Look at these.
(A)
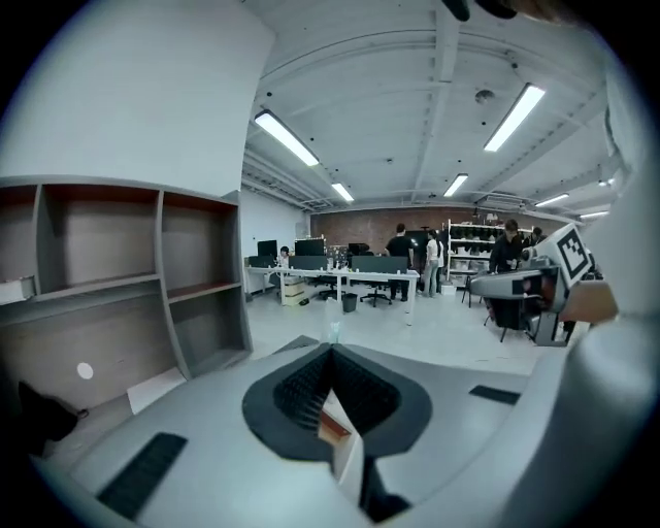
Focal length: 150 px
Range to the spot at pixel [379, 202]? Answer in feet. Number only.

15.6

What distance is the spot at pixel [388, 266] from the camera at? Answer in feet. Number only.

7.3

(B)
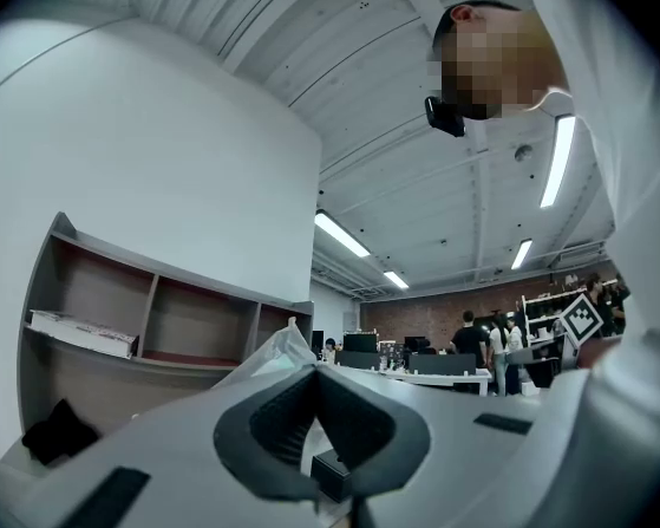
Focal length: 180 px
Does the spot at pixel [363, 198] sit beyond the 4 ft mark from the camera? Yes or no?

yes

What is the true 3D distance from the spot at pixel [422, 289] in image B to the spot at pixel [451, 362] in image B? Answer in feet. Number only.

11.4

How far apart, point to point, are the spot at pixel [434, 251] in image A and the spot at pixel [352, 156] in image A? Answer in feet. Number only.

8.9

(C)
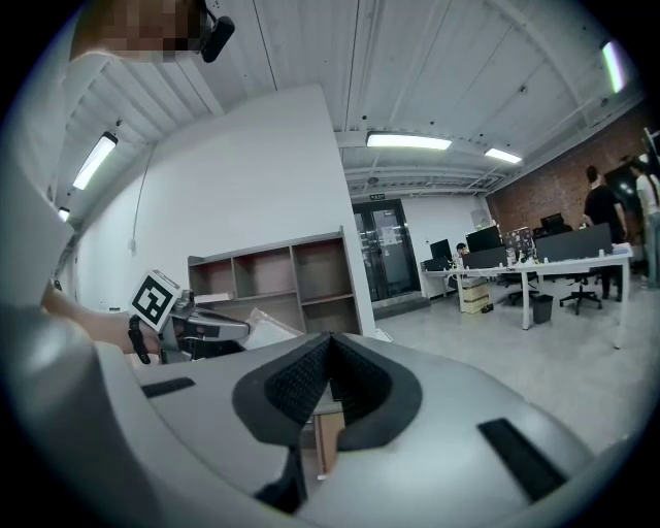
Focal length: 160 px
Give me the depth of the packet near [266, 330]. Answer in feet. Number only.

0.9

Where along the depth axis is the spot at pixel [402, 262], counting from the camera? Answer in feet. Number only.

12.0

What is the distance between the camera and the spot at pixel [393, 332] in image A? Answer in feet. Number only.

6.6

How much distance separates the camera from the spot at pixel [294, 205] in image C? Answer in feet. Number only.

2.9

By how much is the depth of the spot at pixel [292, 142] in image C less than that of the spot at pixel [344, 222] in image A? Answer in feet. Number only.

14.2

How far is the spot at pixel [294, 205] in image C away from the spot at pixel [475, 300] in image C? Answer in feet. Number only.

10.2

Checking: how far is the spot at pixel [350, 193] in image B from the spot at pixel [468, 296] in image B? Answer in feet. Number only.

14.3

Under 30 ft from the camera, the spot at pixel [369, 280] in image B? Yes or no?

yes

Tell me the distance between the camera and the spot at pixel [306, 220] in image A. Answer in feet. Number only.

18.8

